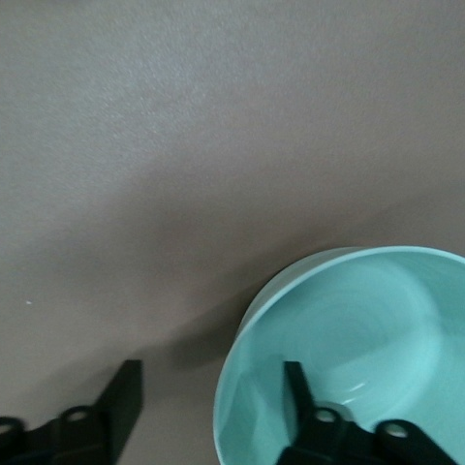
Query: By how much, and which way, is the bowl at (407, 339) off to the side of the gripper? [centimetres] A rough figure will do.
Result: Looks like 9cm to the right.
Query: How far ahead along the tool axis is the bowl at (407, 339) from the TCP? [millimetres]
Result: 8mm more.
